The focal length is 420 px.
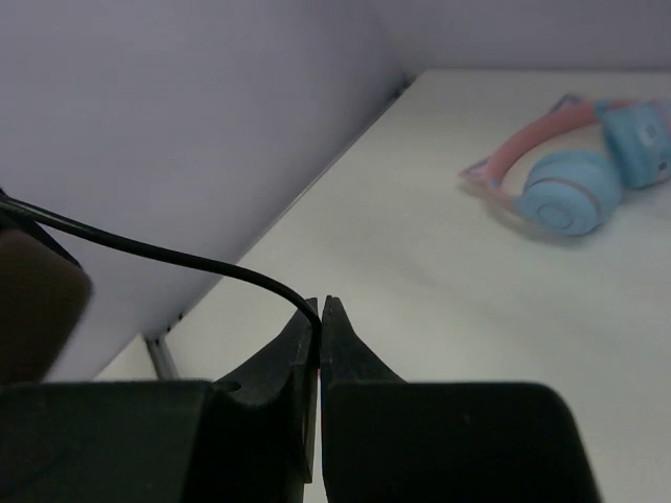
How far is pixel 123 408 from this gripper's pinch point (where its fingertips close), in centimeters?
11.8

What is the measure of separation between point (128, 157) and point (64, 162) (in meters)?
0.09

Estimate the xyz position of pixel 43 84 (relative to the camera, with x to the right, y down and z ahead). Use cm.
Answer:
(-40.3, -23.4, 56.2)

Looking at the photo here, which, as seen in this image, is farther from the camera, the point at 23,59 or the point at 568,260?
the point at 23,59

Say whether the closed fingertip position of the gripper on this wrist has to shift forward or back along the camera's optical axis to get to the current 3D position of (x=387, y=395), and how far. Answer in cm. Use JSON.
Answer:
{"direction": "back", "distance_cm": 11.7}

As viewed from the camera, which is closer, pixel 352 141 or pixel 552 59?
pixel 552 59

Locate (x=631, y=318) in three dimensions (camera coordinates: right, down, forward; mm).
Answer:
(242, 52, 337)

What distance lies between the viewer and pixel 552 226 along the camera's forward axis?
15.78 inches

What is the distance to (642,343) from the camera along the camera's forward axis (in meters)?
0.32

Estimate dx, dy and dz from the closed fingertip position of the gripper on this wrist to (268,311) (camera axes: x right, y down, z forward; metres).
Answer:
(-0.093, 0.063, 0.448)

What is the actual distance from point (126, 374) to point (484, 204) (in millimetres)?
622

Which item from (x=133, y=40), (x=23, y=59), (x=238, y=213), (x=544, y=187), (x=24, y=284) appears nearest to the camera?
(x=24, y=284)

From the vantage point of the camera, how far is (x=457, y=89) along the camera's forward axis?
0.69 meters

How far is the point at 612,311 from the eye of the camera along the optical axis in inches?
13.70

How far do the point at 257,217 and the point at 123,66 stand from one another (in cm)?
32.3

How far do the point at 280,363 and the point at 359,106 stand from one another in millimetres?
804

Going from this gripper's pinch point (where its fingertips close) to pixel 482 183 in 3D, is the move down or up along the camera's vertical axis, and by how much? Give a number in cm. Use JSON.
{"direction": "up", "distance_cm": 10.4}

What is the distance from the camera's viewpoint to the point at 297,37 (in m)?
0.72

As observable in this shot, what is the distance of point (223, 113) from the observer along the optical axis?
69.6 cm

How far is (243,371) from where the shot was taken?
0.275ft

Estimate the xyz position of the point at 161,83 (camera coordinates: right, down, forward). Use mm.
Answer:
(-271, -264, 634)

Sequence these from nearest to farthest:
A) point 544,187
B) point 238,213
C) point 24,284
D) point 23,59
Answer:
point 24,284 → point 544,187 → point 23,59 → point 238,213

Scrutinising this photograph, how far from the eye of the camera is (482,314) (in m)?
0.41

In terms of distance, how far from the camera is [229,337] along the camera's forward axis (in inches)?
23.99

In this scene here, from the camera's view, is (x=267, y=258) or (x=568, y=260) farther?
(x=267, y=258)

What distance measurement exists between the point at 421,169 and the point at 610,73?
26.2cm

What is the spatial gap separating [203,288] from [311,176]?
0.30 meters
